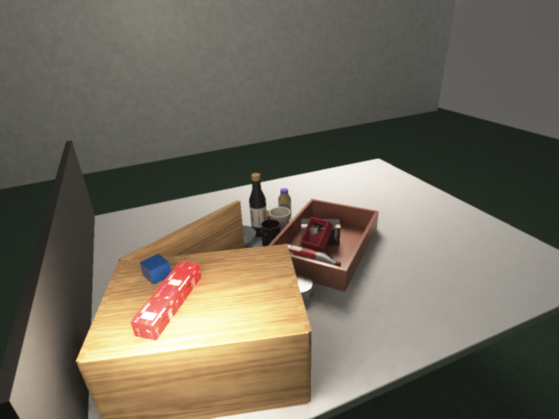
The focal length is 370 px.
Query: For the bottle at x=257, y=204 and the block at x=155, y=269, which is farther from the camera? Tell me briefly.
Result: I'd go with the bottle.
Query: At what distance from the camera does the box at x=166, y=301 appear? Tell me briefly.
Result: Estimated at 698 millimetres.
Query: Depth reading at the spot at pixel x=175, y=217? Tell me briefly.
Result: 1486 millimetres or so.
